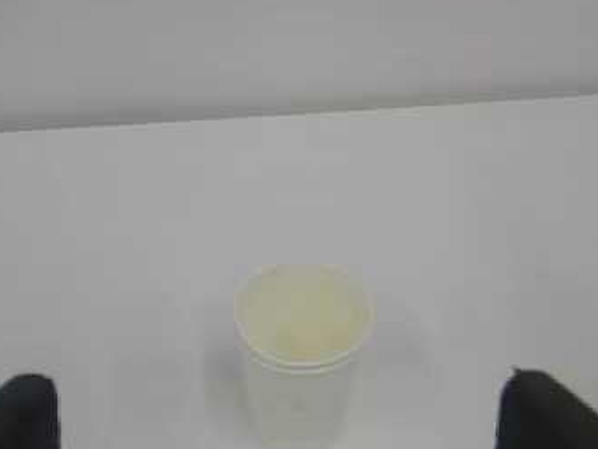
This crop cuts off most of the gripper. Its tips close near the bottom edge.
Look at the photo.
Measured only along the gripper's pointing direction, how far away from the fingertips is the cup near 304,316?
About 334 millimeters.

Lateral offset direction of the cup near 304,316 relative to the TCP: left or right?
Looks like right.

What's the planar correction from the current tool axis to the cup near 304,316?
Shift 19 millimeters to the right and 161 millimeters down.

